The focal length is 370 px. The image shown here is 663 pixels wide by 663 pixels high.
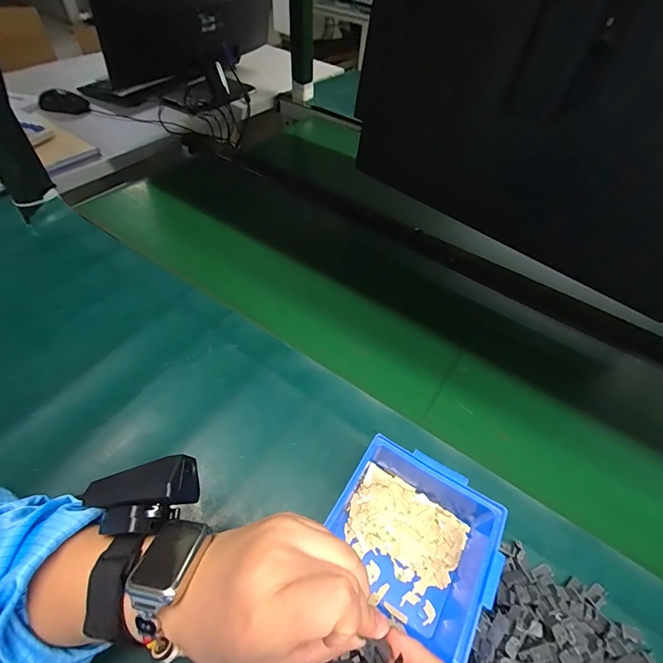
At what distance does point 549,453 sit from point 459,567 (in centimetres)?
15.7

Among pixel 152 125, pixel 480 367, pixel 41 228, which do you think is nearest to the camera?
pixel 480 367

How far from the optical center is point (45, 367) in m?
0.427

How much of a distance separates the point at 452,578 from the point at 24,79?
123.3 cm

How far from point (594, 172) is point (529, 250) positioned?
4.39 inches

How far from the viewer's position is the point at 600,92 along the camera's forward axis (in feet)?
1.290

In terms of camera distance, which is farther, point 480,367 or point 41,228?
point 41,228

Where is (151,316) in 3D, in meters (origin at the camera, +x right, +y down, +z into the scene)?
(-0.237, -0.019, 0.489)

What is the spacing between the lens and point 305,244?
0.745 meters

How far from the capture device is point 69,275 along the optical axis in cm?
51.3

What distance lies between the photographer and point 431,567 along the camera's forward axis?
321mm

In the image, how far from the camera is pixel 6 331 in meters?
0.451

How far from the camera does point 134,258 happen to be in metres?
0.557

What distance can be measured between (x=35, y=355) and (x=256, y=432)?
282 mm

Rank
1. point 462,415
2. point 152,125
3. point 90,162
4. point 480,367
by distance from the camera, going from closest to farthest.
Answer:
1. point 462,415
2. point 480,367
3. point 90,162
4. point 152,125

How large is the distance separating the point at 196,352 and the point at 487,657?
39.6 cm

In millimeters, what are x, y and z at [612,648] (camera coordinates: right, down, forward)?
(219, 247, 289)

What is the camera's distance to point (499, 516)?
11.72 inches

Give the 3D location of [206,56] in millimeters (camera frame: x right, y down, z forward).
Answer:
(-306, -673, 907)

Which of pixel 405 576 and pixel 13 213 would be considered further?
pixel 13 213

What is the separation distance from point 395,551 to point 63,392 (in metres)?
0.383

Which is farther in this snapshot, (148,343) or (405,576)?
(148,343)

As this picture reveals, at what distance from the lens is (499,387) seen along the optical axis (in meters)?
0.454
